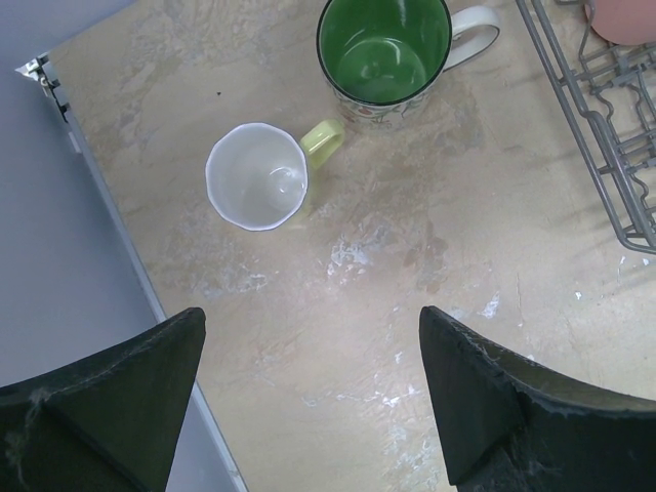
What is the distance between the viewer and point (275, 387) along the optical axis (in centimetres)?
43.5

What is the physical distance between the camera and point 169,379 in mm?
116

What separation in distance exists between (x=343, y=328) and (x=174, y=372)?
1.029ft

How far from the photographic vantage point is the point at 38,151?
419mm

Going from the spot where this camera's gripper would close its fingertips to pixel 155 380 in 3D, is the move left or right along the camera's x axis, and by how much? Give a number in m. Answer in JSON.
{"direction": "left", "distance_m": 0.040}

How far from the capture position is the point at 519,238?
0.401 metres

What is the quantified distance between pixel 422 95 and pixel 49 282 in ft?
1.189

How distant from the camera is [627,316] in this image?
0.396 meters

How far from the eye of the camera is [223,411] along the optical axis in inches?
17.44

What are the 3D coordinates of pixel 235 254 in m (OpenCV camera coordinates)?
(-0.105, 0.006, 0.430)

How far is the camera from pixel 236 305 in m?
0.434

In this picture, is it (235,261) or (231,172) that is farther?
(235,261)

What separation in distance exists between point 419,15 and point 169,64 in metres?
0.268

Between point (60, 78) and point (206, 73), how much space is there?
0.553ft

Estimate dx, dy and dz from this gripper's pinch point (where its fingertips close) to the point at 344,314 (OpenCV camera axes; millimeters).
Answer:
(21, 44, 275)

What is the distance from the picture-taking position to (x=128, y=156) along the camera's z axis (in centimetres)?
43.5

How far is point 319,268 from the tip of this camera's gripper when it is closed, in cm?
27.4

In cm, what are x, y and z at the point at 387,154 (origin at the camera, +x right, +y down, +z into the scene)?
(5.6, -9.7, 40.9)

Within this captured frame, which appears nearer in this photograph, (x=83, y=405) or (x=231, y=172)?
(x=83, y=405)

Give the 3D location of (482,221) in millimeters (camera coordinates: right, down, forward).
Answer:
(151, -28, 404)

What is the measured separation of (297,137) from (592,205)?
0.305 metres

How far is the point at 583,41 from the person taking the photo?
0.374 meters

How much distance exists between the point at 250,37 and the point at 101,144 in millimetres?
201

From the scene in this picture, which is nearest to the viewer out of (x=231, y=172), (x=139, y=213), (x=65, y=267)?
(x=231, y=172)

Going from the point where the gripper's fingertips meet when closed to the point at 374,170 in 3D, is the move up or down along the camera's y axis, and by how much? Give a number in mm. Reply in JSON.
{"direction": "up", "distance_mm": 106}

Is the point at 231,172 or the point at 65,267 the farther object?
the point at 65,267

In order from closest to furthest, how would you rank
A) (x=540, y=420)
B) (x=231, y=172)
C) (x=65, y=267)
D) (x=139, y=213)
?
(x=540, y=420)
(x=231, y=172)
(x=65, y=267)
(x=139, y=213)
